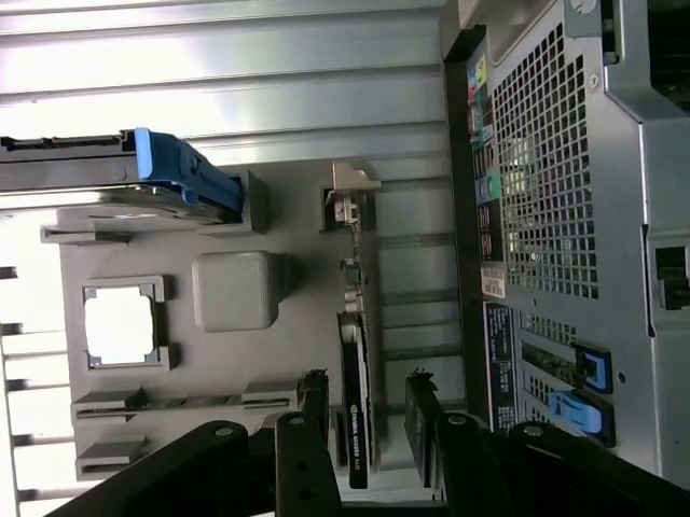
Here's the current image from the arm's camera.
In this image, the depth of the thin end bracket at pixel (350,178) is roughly 172 mm.
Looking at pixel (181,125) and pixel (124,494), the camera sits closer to pixel (124,494).
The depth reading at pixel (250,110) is 295 mm.
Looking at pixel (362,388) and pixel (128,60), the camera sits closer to pixel (362,388).
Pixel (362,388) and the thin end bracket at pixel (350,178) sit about 110 mm from each other.
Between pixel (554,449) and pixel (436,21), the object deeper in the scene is pixel (436,21).
